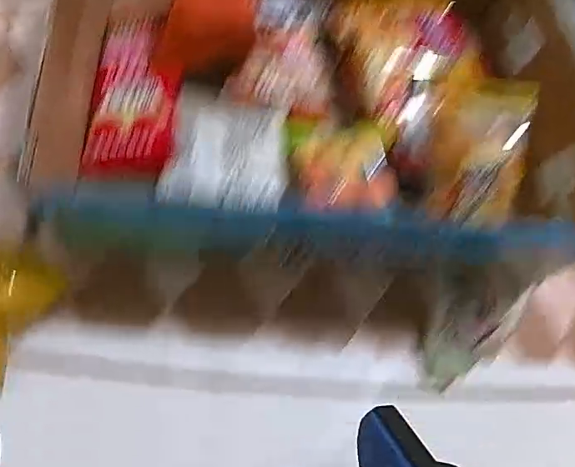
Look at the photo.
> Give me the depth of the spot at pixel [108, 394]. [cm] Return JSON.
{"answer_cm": 26.6}
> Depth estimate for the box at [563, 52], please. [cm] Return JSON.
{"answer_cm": 33.3}
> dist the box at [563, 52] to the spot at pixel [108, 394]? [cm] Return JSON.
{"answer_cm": 39.4}
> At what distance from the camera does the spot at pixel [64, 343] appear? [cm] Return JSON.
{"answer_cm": 27.0}
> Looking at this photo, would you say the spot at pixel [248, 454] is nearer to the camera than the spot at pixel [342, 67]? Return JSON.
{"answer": true}
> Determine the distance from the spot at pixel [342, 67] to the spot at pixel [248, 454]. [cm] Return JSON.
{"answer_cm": 27.4}
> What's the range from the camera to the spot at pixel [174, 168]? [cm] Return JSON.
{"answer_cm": 29.9}
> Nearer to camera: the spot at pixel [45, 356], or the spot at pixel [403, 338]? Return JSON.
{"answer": "spot at pixel [45, 356]"}
